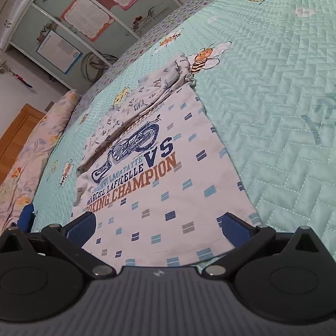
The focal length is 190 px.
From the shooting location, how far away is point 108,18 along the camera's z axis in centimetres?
180.5

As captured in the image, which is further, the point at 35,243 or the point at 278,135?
the point at 278,135

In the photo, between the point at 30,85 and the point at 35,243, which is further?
the point at 30,85

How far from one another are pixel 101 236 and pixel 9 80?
110.26 inches

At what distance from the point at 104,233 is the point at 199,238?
16.8cm

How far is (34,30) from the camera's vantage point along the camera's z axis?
1671 mm

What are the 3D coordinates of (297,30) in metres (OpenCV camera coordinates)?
(0.221, -0.230, 0.205)

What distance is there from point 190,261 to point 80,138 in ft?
2.414

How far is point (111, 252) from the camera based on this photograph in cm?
24.2

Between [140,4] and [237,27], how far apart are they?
219.7 cm

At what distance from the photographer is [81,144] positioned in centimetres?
69.2

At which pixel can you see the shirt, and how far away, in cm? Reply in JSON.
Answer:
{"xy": [159, 186], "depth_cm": 25.0}

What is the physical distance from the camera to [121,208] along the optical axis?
11.08 inches

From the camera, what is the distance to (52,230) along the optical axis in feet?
0.259

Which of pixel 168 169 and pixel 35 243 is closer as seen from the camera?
pixel 35 243

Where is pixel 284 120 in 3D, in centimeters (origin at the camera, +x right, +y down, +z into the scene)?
(12.3, -5.0, 17.2)

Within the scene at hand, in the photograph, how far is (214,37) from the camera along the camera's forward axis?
39.1 centimetres

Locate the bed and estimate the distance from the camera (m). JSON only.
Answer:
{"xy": [301, 129], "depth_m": 0.152}

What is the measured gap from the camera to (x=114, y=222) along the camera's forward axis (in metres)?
0.274
